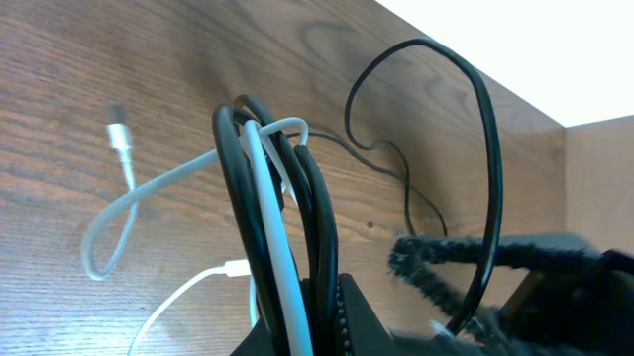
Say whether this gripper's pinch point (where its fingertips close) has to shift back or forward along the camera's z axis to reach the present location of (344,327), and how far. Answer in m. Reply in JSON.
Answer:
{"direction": "back", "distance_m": 0.028}

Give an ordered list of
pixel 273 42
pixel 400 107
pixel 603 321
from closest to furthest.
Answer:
pixel 603 321
pixel 273 42
pixel 400 107

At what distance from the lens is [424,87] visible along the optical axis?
525mm

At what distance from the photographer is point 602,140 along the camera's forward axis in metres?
0.77

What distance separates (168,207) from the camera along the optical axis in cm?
30.2

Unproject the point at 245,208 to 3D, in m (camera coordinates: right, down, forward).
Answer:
(-0.020, 0.008, 0.088)

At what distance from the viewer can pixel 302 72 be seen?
0.40 meters

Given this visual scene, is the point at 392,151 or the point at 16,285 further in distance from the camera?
the point at 392,151

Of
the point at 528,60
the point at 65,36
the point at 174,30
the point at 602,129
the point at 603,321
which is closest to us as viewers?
the point at 603,321

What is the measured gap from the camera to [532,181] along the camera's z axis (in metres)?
0.72

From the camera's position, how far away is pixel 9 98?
24.5 centimetres

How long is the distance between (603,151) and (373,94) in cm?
67.8

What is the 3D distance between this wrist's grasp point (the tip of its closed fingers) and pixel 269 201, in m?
0.03

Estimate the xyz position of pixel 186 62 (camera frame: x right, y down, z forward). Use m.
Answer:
(-0.132, -0.115, 0.319)

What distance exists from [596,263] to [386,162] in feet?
1.11

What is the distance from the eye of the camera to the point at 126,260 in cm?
28.1

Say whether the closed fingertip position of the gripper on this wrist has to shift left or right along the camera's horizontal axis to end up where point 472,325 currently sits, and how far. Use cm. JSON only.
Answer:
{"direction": "right", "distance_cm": 7.2}

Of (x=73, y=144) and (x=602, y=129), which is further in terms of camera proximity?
(x=602, y=129)

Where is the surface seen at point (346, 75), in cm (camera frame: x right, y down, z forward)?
(3.6, -13.9, 43.4)

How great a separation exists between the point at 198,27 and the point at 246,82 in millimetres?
71

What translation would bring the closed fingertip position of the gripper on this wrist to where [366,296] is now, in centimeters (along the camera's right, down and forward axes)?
(6.3, 12.4, 33.3)

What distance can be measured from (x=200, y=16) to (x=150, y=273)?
10.19 inches

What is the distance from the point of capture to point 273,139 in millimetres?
103

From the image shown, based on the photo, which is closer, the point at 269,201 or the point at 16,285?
the point at 269,201

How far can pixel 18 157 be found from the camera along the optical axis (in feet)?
0.81

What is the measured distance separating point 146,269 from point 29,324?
8.4cm

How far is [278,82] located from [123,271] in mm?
249
